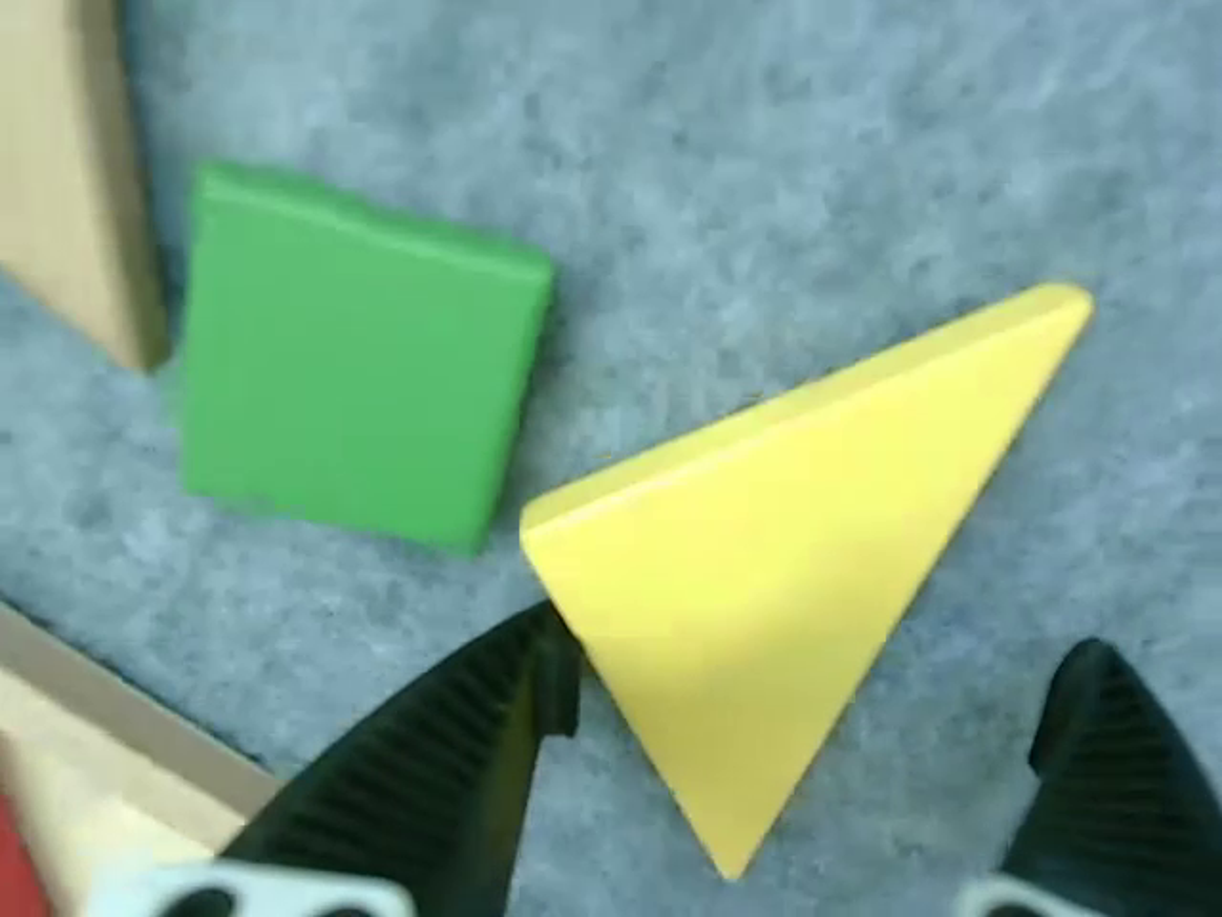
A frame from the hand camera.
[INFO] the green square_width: 3.3 centimeters
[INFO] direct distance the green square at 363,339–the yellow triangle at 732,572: 4.8 centimeters
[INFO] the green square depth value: 8.5 centimeters
